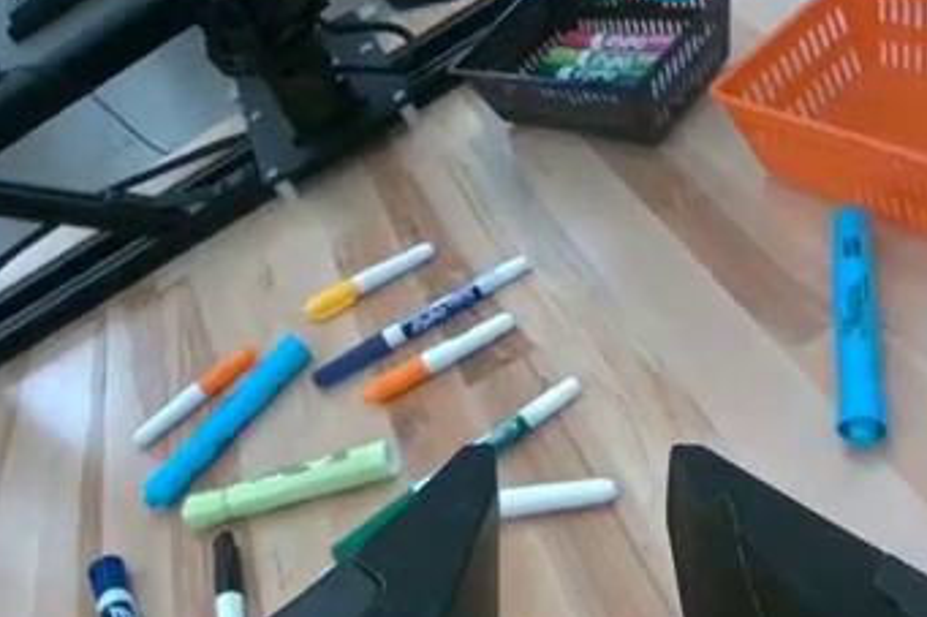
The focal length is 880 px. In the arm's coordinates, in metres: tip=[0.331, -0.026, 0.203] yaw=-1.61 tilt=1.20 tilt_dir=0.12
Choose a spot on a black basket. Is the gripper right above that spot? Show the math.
Black basket: at (632, 112)
Going straight down, the gripper lands: below the image
Gap right in the image: about -0.006 m
Gap up in the image: about 0.373 m
Image right, in the arm's axes = (cos(yaw), sin(yaw)) = (cos(-1.61), sin(-1.61)) = (-0.039, -0.999)
Image up, in the arm's axes = (-sin(yaw), cos(yaw)) = (0.999, -0.039)
Move = gap right * image right + gap up * image up = -0.006 * (-0.039, -0.999) + 0.373 * (0.999, -0.039) = (0.373, -0.009) m
Goal = tip + move = (0.331, -0.026) + (0.373, -0.009) = (0.704, -0.035) m
Length of the move = sqrt(0.373^2 + (-0.009)^2) = 0.373 m
Lined up (within 0.02 m)? 0.373 >= 0.02, so no
